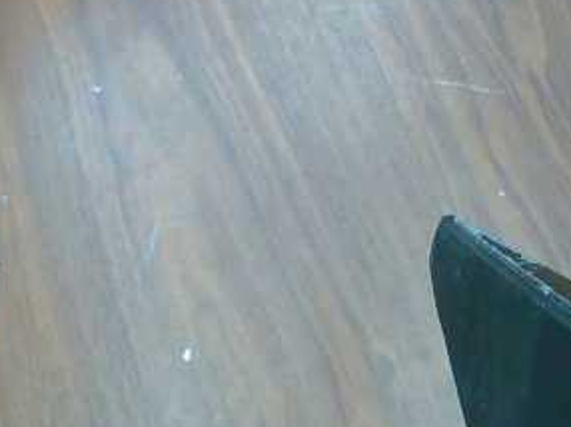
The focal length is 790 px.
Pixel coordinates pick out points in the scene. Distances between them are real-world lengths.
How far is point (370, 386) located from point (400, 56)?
16.7cm

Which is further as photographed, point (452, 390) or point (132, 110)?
point (132, 110)

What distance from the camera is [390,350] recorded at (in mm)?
391

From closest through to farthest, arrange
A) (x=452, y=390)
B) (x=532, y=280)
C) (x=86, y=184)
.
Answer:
(x=532, y=280)
(x=452, y=390)
(x=86, y=184)

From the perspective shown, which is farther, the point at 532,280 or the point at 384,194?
the point at 384,194

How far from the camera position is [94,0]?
1.420 ft

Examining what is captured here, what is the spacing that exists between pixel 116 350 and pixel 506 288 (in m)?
0.32

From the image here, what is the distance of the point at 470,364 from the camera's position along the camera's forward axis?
0.434ft

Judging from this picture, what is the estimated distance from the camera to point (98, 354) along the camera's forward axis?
1.322ft

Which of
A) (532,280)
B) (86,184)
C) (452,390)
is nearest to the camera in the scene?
(532,280)

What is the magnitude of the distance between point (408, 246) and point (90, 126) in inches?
7.08

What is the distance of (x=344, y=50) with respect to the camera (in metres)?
0.41

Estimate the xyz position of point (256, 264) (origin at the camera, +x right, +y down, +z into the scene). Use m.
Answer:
(-0.015, 0.025, 0.403)

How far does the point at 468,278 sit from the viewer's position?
5.19 inches

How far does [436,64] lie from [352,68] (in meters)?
0.04

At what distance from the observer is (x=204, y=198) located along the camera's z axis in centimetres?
41.0

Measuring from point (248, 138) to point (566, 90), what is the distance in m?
0.16

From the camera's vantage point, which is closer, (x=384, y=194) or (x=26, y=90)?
(x=384, y=194)

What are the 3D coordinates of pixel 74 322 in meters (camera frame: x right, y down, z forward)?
(-0.110, 0.056, 0.406)

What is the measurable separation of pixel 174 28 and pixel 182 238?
11.7 centimetres

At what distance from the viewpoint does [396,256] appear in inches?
15.63

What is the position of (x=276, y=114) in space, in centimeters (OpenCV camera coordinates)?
(-0.5, -5.2, 41.3)

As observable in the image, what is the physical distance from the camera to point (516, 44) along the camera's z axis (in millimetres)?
407
